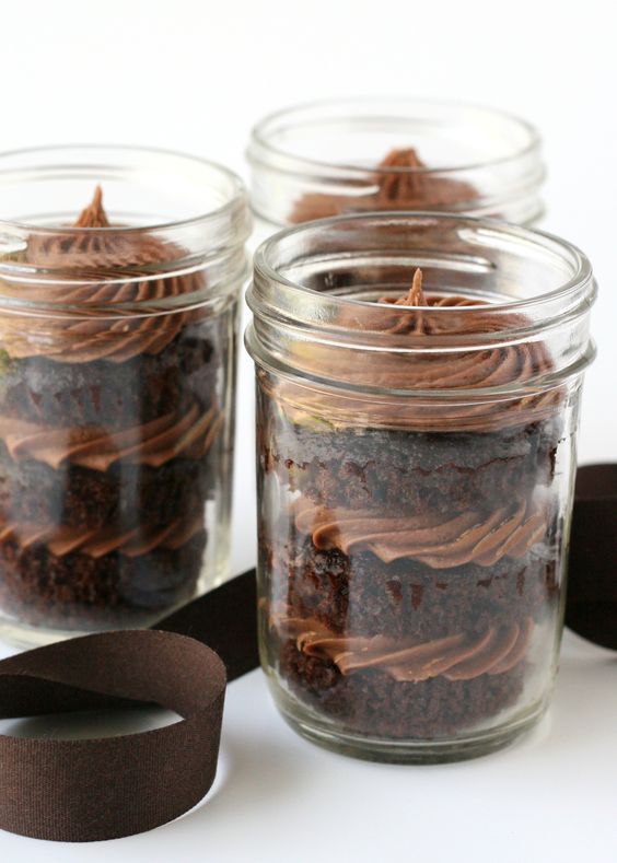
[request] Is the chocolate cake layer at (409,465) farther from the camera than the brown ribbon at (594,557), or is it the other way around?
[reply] the brown ribbon
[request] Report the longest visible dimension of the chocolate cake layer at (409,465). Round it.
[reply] about 6 centimetres
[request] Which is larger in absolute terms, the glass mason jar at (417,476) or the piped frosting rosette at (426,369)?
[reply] the glass mason jar
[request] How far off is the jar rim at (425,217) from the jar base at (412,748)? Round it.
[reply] about 12 centimetres
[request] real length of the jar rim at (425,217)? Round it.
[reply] about 7 centimetres
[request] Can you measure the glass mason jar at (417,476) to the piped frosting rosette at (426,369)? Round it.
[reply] about 2 centimetres
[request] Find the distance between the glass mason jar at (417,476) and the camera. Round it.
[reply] about 48 centimetres
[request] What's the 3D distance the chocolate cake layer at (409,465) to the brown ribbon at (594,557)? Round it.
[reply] about 9 centimetres
